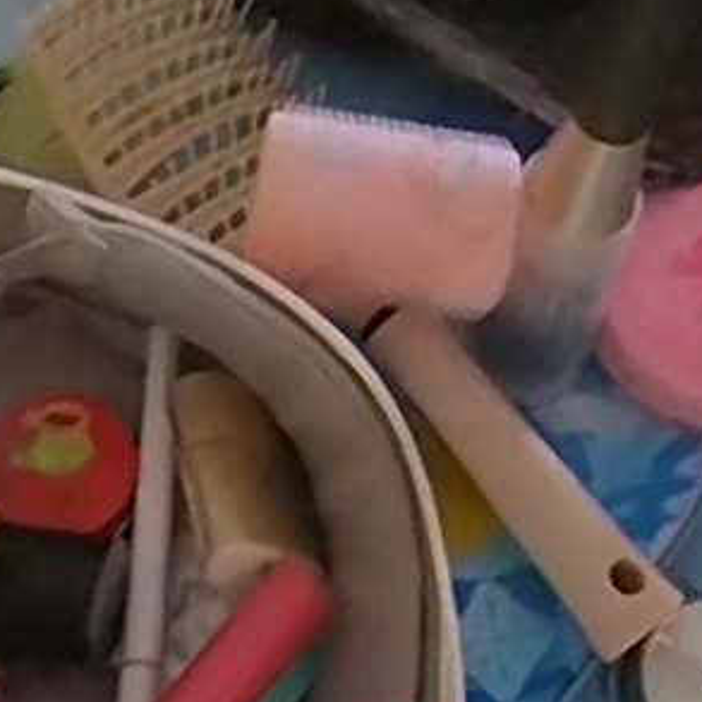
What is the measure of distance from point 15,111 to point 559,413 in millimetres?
187

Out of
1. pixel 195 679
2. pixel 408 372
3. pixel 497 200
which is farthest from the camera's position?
pixel 408 372

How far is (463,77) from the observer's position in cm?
39.5

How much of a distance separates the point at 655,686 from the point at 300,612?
0.11 m

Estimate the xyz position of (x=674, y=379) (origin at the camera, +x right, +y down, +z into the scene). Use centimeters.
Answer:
(9.0, 0.8, 39.5)

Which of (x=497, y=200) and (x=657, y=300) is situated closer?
(x=497, y=200)

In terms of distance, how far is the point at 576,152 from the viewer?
0.33 m

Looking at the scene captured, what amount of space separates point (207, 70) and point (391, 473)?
153 mm

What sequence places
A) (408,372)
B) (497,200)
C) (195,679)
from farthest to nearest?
(408,372) > (497,200) > (195,679)

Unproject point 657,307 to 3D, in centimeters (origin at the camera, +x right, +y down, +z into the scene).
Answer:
(8.6, -1.2, 39.7)

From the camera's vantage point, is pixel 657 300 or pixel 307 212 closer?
pixel 307 212

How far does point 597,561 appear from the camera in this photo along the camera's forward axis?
0.36 meters

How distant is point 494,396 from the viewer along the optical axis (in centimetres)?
37.2

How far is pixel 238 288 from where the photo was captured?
0.32 meters

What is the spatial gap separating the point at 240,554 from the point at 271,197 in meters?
0.08

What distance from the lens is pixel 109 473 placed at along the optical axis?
1.172ft

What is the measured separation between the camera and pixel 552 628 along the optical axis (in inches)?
14.60

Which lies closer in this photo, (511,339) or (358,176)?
(358,176)

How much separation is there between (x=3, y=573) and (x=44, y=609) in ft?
0.04

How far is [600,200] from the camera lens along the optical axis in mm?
331

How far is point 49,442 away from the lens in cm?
36.0

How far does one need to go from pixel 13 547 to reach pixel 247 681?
6.3cm

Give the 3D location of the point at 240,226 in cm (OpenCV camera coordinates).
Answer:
(-2.7, -3.0, 34.3)
